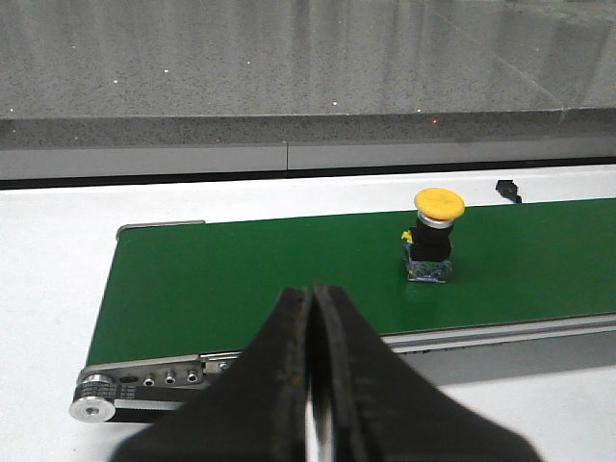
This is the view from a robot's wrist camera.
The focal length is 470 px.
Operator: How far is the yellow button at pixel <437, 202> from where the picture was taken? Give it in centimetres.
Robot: 37.1 cm
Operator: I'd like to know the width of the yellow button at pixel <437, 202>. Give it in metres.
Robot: 0.037 m
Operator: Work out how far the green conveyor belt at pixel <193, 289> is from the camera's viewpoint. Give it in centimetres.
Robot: 38.0 cm
